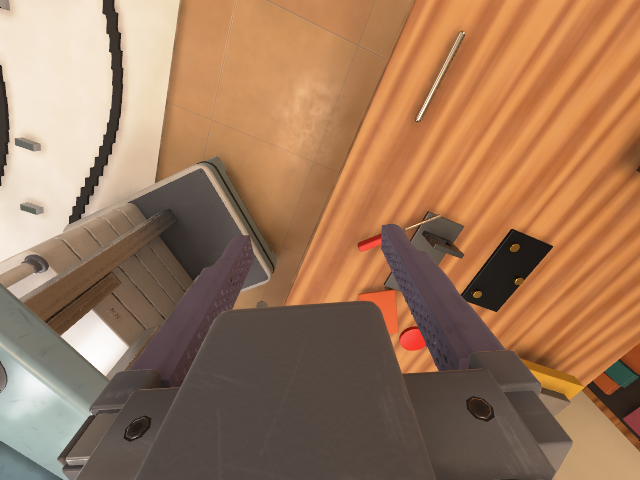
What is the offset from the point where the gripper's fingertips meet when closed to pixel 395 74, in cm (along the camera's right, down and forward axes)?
(11.9, -25.6, 24.4)

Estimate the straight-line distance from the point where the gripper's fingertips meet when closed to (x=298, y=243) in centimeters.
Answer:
117.6

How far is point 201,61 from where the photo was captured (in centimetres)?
101.2

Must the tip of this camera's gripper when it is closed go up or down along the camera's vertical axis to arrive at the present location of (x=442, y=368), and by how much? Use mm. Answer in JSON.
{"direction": "down", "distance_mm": 39}

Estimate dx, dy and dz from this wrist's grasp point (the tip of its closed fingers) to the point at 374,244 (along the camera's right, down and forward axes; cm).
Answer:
(10.7, 0.8, 34.5)

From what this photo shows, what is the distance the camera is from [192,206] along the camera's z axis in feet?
3.367

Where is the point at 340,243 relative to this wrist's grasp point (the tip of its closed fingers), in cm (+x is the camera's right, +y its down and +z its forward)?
(4.3, 0.6, 36.9)

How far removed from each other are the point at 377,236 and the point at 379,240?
0.042ft

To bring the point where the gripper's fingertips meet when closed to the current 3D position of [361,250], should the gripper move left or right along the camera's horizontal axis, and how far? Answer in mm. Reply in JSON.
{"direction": "right", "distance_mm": 83}

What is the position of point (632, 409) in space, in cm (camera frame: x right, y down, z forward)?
(121.0, 65.6, 103.7)

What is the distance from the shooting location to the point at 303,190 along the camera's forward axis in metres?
1.224

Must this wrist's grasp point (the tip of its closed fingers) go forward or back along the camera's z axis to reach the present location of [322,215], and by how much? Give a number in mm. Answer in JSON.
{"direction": "forward", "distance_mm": 350}

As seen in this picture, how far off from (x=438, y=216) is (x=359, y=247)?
0.513ft

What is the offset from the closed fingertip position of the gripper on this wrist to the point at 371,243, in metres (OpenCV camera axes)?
(0.101, 0.006, 0.345)

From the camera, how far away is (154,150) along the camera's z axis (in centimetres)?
113.3

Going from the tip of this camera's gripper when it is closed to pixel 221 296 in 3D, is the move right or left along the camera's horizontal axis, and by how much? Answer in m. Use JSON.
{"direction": "left", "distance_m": 0.040}

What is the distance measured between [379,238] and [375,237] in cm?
1.1

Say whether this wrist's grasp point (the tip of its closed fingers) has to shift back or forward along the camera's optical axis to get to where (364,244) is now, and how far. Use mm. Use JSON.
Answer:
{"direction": "forward", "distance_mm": 348}

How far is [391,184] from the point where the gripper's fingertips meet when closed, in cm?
35.9

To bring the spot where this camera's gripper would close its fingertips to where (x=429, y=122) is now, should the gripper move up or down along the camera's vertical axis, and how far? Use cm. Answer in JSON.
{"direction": "up", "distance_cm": 19.5}
